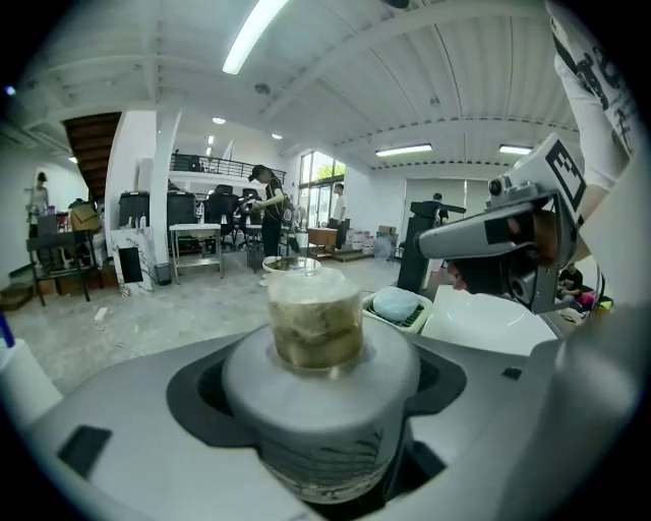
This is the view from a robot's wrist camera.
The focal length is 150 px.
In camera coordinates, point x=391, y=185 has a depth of 524 cm.
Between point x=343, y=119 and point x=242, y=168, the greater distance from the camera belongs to point x=242, y=168.
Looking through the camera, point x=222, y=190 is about 234 cm away.
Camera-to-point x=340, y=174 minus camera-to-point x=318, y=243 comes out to 264 cm.
